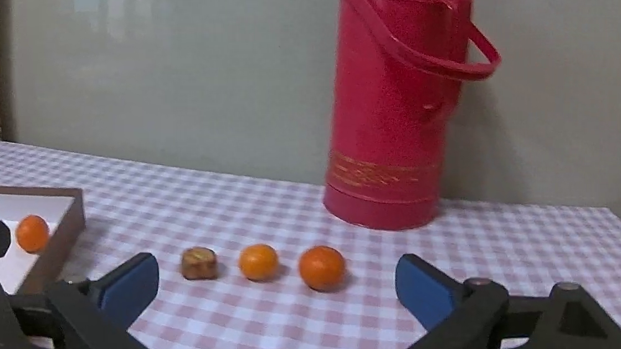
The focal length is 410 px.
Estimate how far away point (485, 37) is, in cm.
43.1
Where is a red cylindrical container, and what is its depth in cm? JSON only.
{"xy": [407, 28], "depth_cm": 40.6}
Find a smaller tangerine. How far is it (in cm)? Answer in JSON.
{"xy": [32, 233], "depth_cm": 35.7}
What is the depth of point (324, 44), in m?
0.578
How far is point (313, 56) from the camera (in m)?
0.587
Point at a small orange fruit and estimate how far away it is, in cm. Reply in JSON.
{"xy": [321, 265], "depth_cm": 34.3}
